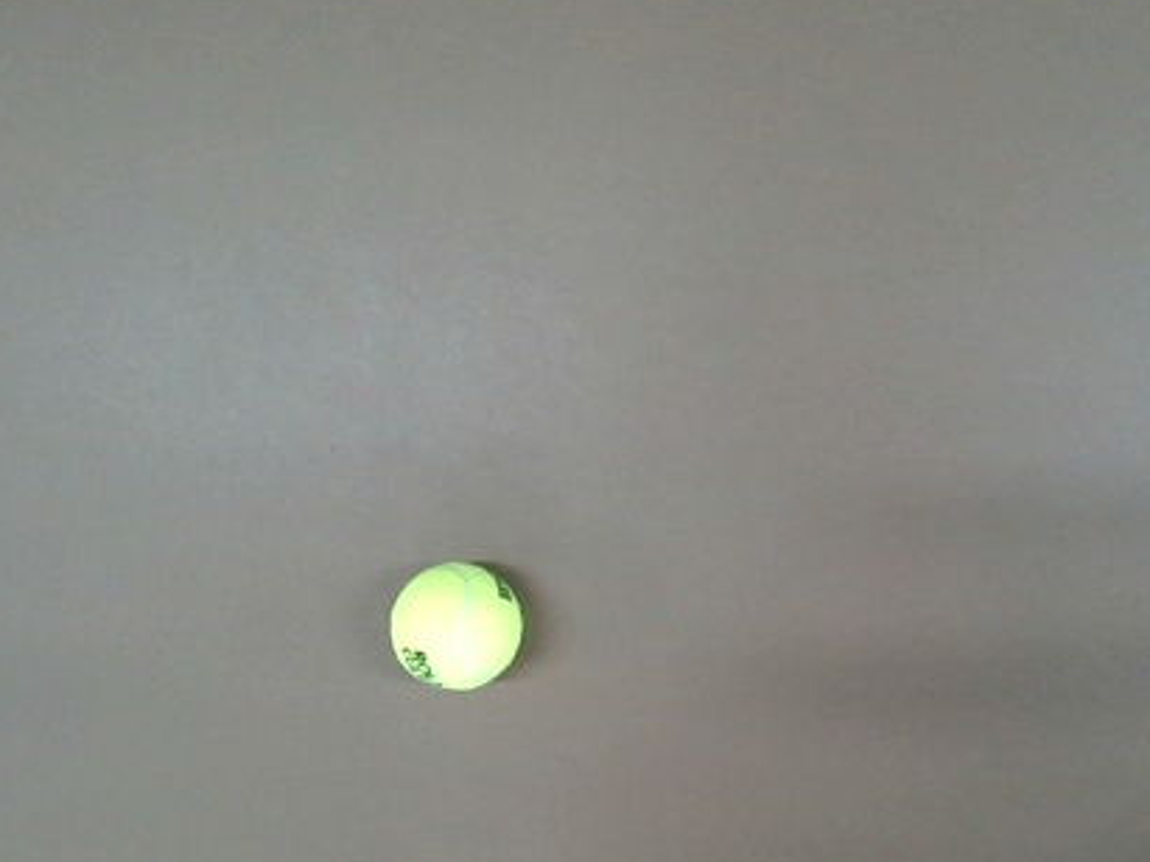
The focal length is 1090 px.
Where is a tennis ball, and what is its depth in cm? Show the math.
Position in the image: (454, 614)
Endpoints: (409, 673), (502, 580)
Apparent span = sqrt((502 - 409)**2 + (673 - 580)**2) = 132 px
Physical span ~ 6.8 cm
Distance = focal length * physical span / apparent span = 1090 * 6.8 / 132 = 56.2 cm
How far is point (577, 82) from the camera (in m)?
0.579
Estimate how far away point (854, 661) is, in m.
0.623
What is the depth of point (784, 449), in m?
0.606
